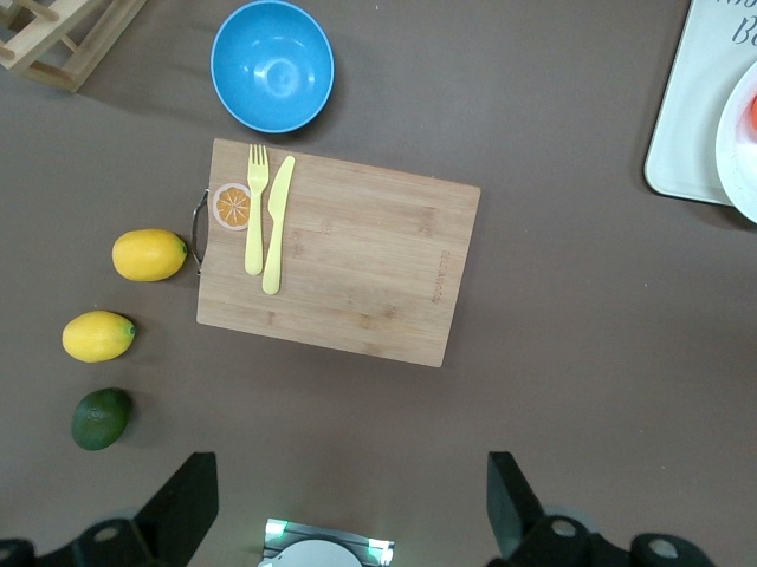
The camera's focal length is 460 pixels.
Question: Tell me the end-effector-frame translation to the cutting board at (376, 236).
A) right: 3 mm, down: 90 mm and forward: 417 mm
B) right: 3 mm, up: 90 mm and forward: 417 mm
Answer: B)

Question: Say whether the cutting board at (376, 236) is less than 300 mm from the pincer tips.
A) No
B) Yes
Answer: A)

